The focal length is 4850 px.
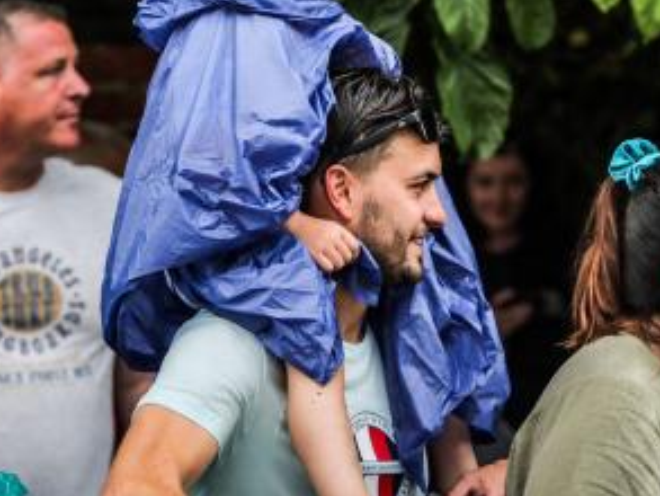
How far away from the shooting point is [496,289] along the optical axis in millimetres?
13583

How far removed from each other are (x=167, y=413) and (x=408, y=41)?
11.8ft

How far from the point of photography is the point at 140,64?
48.5 ft

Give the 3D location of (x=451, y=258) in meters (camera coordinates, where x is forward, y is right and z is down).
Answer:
(8.83, 0.22, 0.02)

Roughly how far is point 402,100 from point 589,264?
23.6 inches

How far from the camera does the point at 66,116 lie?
37.7 feet

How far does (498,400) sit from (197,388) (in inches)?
44.8

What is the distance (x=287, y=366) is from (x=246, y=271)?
18 cm

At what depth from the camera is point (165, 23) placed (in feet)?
28.0

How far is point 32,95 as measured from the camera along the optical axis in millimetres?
11402

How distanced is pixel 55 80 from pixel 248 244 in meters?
3.48

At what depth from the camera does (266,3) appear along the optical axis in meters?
8.40

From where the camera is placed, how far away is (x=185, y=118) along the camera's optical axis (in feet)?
27.0

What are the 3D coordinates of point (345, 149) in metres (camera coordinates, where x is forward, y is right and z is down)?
(8.44, 0.03, -0.17)

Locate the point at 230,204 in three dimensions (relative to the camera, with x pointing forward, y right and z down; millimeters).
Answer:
(8019, -164, -73)

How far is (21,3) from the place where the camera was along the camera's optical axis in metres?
11.9

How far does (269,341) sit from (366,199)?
0.46 metres

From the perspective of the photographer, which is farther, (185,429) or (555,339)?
(555,339)

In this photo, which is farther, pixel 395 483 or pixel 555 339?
pixel 555 339

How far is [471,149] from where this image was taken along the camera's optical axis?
37.0 feet

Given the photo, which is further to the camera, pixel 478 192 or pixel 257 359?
pixel 478 192
